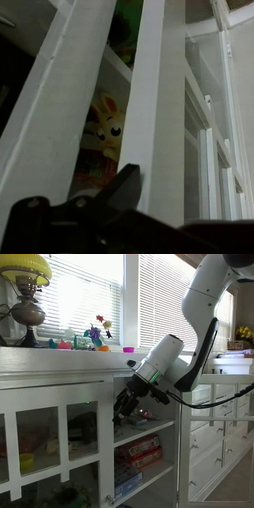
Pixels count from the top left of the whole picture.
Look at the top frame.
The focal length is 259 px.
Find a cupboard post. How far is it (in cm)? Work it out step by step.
Location: (66, 105)
Opposite edges: (10, 117), (78, 147)
Span in pixels = sqrt((78 - 10)**2 + (147 - 117)**2) = 74 px
Real span ~ 5.0 cm
Distance from the camera = focal length * real span / span in pixels = 259 * 5.0 / 74 = 17.5 cm
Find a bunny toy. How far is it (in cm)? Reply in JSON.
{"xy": [110, 130], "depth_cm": 35.5}
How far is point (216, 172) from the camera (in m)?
0.44
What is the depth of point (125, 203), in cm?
9.8
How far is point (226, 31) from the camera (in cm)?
88.1
